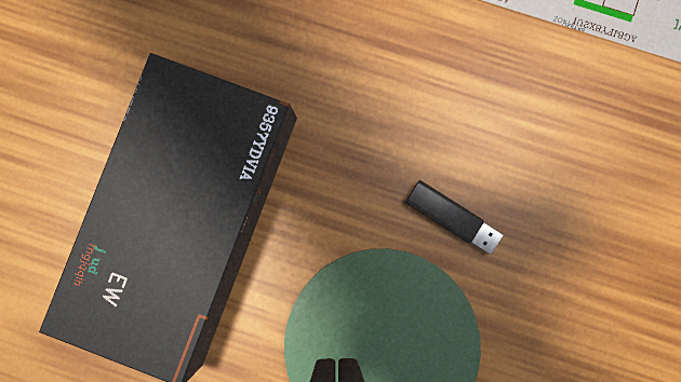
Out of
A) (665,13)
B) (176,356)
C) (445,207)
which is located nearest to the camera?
(176,356)

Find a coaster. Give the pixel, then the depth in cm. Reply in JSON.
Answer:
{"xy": [384, 322], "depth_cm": 25.1}

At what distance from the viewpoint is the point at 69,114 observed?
0.262 metres

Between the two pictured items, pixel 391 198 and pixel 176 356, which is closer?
pixel 176 356

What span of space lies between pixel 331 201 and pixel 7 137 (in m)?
0.175

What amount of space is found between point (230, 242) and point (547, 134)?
0.170m

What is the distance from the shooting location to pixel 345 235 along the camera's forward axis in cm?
25.7

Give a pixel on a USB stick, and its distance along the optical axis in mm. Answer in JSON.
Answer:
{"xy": [453, 217], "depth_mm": 250}

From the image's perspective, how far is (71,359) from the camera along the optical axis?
25.6 cm

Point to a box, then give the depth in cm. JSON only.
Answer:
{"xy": [170, 221], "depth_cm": 22.4}

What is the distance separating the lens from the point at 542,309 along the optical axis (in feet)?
0.834

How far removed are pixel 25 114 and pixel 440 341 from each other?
9.75 inches

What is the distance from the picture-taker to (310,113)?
261mm

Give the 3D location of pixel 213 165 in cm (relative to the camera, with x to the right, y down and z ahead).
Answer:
(-5.8, -1.2, 22.5)

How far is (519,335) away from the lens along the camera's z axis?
9.98 inches

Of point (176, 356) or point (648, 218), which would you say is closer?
point (176, 356)

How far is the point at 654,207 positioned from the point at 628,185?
0.018 m

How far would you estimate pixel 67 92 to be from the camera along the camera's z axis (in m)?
0.263

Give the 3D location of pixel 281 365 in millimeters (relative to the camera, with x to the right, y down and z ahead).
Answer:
(-30, 90, 254)

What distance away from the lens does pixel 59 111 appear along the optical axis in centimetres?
26.2
